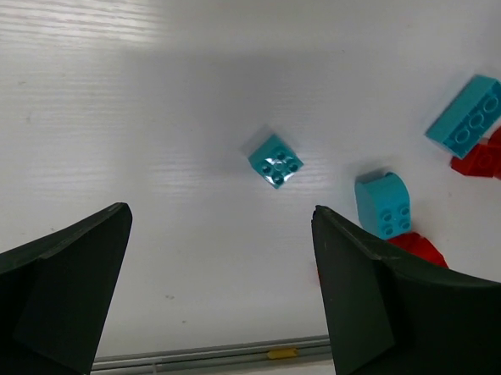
> Robot, is the small blue brick @ [473, 112] under 130 millimeters from your finger tips?
no
